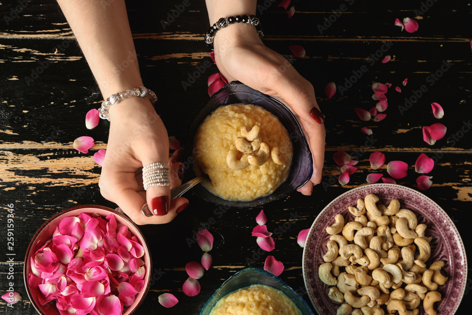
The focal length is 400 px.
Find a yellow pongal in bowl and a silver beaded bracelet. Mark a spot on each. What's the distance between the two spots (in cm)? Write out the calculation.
Yellow pongal in bowl: pixel (242, 152), depth ≈ 42.0 cm
Silver beaded bracelet: pixel (122, 97), depth ≈ 43.3 cm
Gap in the image plane ≈ 14.4 cm
Depth gap = 43.3 - 42.0 = 1.3 cm
Straight-line distance = sqrt(gap in the image plane^2 + depth gap^2) = sqrt(14.4^2 + 1.3^2) = 14.5 cm
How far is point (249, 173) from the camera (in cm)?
43.6
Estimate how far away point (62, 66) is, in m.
0.517
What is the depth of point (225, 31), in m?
0.462
